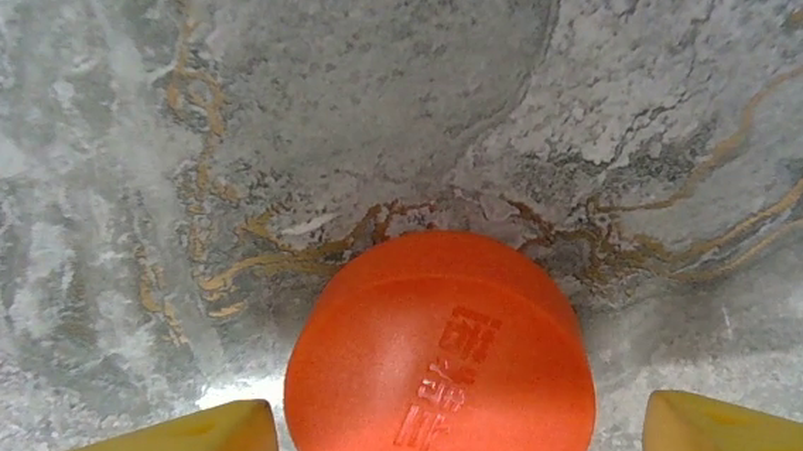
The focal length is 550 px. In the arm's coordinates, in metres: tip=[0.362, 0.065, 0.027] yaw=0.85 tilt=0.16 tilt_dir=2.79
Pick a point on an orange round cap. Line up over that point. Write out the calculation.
Orange round cap: at (441, 403)
Going straight down, the gripper lands at: (460, 421)
Error right in the picture ≈ -0.002 m
Error up in the picture ≈ 0.007 m
Picture right, in the arm's axes = (cos(yaw), sin(yaw)) = (cos(0.85), sin(0.85)) = (0.660, 0.751)
Picture up, in the arm's axes = (-sin(yaw), cos(yaw)) = (-0.751, 0.660)
Move = error right × picture right + error up × picture up = -0.002 × (0.660, 0.751) + 0.007 × (-0.751, 0.660) = (-0.007, 0.003) m
Target = tip + move = (0.362, 0.065) + (-0.007, 0.003) = (0.355, 0.068) m
Distance to move = √((-0.007)² + 0.003²) = 0.008 m
Lined up already (within 0.02 m)? 0.008 < 0.02, so yes
